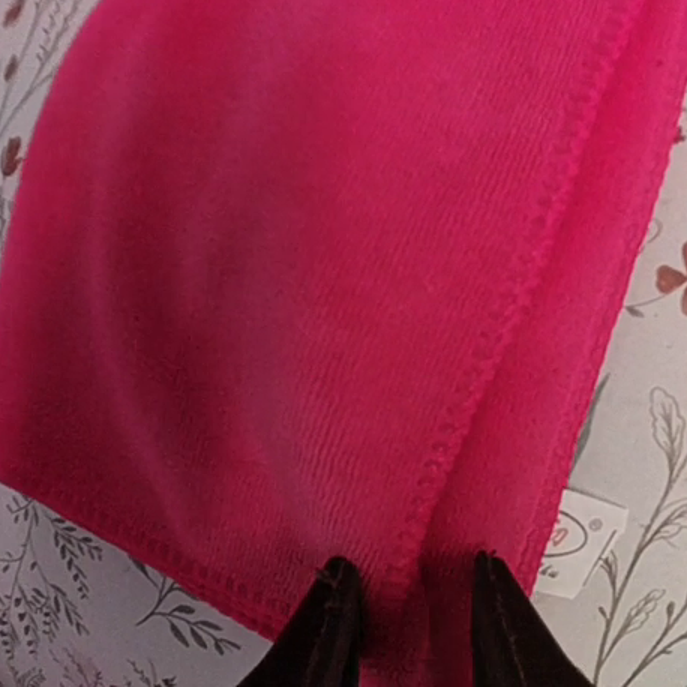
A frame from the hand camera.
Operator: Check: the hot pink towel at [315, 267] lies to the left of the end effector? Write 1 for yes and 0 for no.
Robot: 1
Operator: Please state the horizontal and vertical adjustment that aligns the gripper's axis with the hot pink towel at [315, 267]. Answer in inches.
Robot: Move the gripper 0.7in left and 2.3in up.
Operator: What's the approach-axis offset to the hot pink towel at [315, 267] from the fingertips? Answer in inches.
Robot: 0.8in along the approach axis.
